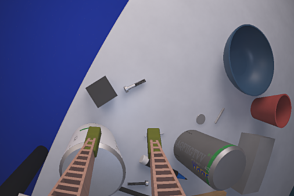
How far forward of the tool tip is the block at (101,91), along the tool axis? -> Looks like 0.103 meters.
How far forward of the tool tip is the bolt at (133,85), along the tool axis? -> Looks like 0.139 meters.
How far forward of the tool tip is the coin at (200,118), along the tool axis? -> Looks like 0.138 meters.
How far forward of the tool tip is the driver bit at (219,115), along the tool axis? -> Looks like 0.146 meters.
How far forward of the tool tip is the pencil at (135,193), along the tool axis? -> Looks like 0.042 meters.
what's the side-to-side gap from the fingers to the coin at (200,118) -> Should be 0.130 meters right.
